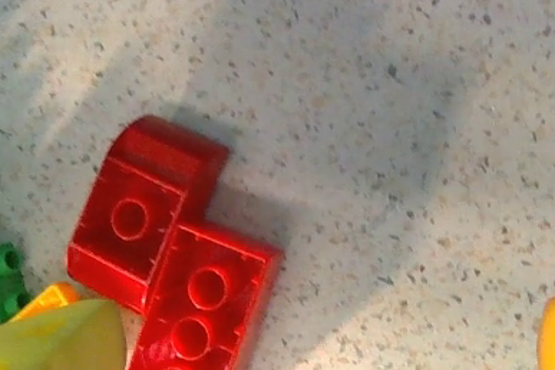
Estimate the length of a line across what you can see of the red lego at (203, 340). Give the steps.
Actual span ≈ 3.4 cm
Edges: (145, 322), (250, 355)
Apparent span = √((250 - 145)² + (355 - 322)²) = 110 px
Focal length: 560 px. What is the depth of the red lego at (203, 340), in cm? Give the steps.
Depth = focal length · actual span / apparent span = 560 · 3.4 / 110 = 17.3 cm
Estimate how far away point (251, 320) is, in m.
0.169
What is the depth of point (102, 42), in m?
0.211
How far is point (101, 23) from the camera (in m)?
0.212
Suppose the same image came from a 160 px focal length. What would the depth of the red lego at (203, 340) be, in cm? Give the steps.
Depth = focal length · actual span / apparent span = 160 · 3.4 / 110 = 4.9 cm
